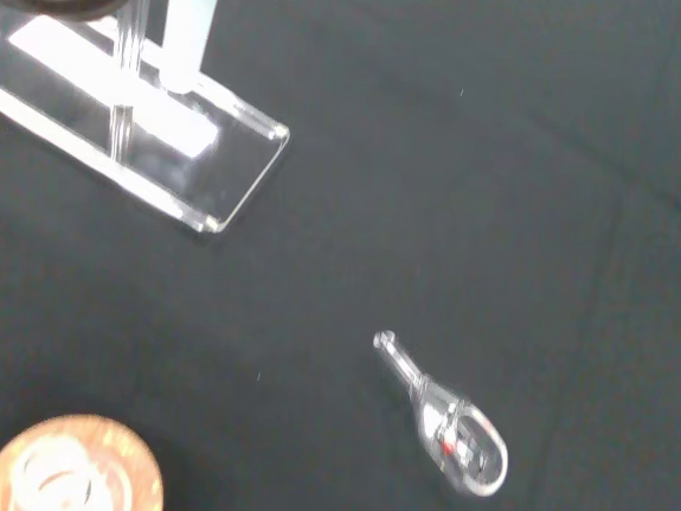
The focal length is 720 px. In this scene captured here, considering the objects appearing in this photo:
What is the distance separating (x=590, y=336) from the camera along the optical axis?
502mm

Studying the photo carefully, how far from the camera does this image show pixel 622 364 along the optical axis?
49.9 centimetres

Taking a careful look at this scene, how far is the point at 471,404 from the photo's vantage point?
44.6 centimetres

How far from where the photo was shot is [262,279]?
441 millimetres

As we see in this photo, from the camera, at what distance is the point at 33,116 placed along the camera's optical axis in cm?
44.4

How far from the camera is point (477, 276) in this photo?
1.624 ft

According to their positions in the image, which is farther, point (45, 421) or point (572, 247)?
point (572, 247)

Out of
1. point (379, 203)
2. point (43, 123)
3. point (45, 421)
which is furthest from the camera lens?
point (379, 203)

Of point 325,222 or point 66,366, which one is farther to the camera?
point 325,222

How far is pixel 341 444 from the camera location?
408mm

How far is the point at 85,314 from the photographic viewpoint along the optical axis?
39.7cm

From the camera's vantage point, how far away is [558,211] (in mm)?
550

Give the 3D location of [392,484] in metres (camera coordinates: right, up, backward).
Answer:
(0.029, -0.128, -0.406)

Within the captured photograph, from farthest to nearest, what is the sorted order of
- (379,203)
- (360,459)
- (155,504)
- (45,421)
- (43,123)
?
1. (379,203)
2. (43,123)
3. (360,459)
4. (45,421)
5. (155,504)

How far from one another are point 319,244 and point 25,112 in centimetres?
19.6

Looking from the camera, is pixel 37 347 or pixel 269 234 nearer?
pixel 37 347

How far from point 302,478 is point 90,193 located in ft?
0.676

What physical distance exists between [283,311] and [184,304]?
0.059m

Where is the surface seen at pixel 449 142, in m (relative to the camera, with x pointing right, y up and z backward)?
(0.083, 0.086, -0.548)

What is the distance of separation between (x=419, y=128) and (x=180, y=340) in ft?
0.819

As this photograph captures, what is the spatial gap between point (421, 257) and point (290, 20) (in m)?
0.216

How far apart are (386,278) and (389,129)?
0.126 meters

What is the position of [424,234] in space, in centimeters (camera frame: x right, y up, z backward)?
(5.8, 1.5, -49.8)
